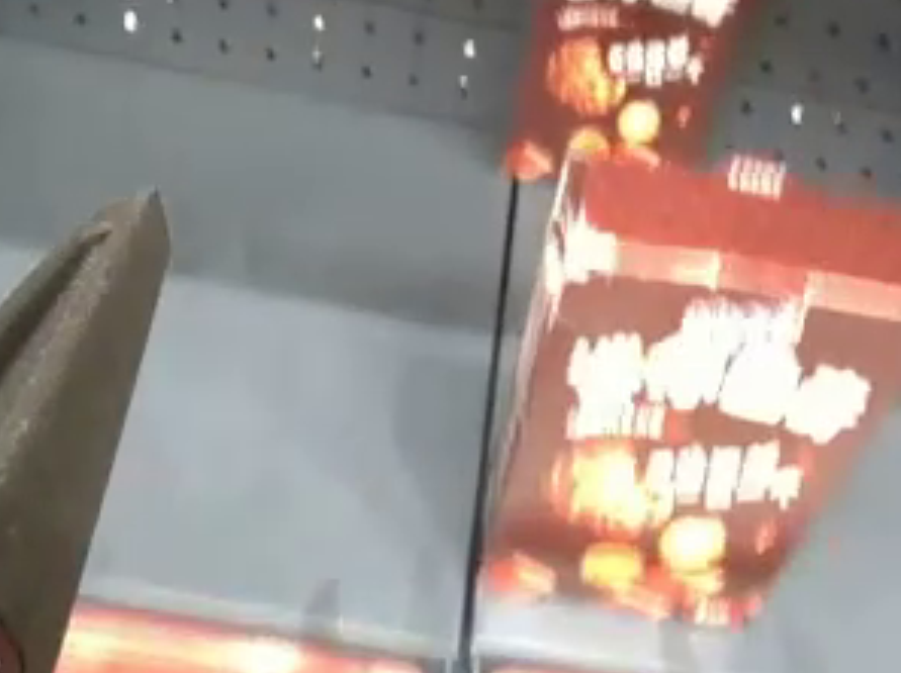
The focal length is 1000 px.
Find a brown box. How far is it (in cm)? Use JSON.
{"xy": [735, 313], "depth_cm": 23.6}
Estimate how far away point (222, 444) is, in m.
0.360
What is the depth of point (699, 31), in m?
0.453
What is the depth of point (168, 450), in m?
0.354
